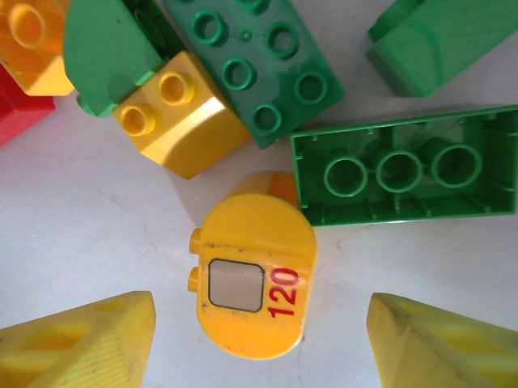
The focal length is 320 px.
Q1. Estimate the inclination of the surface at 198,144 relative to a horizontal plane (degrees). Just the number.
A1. 48

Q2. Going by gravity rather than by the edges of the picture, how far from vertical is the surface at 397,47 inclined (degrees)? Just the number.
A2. 85

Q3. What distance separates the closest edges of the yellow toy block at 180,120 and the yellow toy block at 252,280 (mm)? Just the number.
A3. 11

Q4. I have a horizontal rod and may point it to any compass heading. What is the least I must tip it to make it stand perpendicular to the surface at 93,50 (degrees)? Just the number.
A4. 89

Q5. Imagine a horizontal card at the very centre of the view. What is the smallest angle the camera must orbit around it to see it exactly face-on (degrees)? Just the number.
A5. 20

